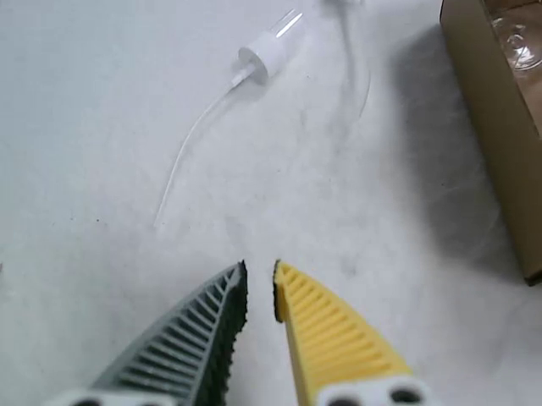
- the spot at x=239, y=145 depth: 22 centimeters
- distance from camera to the spot at x=321, y=79: 23 centimeters
- the spot at x=463, y=243 depth: 17 centimeters
- Euclidean the spot at x=141, y=22–the spot at x=321, y=79: 15 centimeters
